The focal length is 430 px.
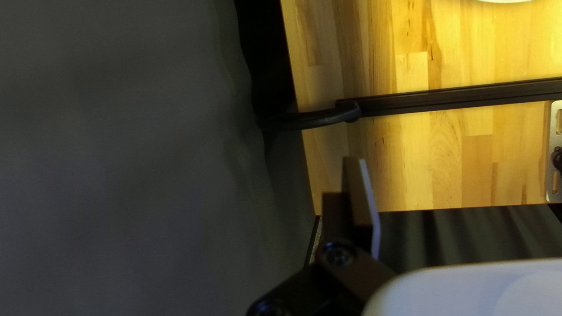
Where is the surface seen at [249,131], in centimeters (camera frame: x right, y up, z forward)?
(-4.3, 3.7, 61.3)

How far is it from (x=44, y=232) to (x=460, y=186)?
17.53 inches

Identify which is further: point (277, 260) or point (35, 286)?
point (277, 260)

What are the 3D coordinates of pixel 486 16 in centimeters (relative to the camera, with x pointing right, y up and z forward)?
(21.6, 14.8, 44.2)

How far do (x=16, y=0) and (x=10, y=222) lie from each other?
0.141m

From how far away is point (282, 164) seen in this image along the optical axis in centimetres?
66.8

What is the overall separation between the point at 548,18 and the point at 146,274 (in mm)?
465

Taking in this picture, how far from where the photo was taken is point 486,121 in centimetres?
48.5

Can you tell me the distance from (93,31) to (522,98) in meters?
0.428

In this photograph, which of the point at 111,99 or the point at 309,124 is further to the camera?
the point at 309,124

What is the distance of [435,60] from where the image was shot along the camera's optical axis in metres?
0.470

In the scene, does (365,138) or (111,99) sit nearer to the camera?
(111,99)

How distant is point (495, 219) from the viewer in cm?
53.4

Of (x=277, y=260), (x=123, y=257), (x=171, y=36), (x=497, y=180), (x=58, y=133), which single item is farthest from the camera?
(x=277, y=260)

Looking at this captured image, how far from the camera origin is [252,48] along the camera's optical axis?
614mm

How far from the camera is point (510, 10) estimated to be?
1.427 feet

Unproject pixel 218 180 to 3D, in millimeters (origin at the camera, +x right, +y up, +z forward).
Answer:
(-74, -27, 520)

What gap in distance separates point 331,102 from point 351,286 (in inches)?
17.15

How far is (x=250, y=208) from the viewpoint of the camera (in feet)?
1.952

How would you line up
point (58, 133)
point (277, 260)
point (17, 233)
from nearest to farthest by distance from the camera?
1. point (17, 233)
2. point (58, 133)
3. point (277, 260)

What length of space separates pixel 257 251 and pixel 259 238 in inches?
0.79

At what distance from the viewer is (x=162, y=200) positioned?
1.345 ft

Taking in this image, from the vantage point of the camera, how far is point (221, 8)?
0.563m
